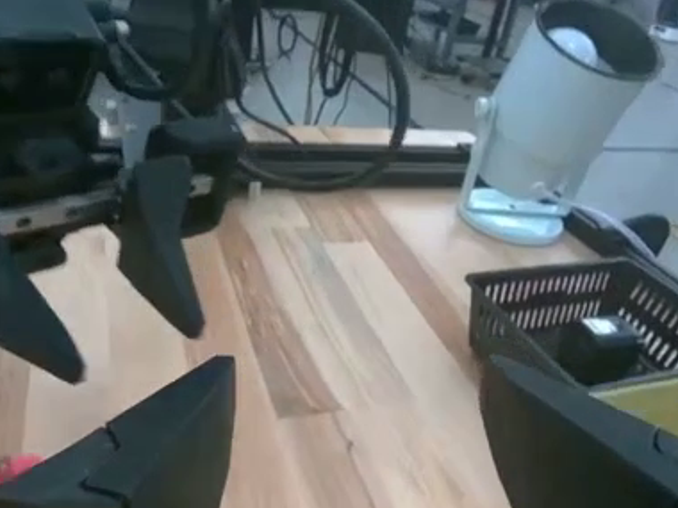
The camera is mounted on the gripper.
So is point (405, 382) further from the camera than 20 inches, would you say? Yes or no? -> no
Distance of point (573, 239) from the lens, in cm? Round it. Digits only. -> 58
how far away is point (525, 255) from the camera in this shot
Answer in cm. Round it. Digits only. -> 54
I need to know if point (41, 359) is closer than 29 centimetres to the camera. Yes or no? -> yes
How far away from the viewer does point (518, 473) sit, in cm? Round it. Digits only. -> 9
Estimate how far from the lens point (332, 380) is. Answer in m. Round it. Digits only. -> 0.36
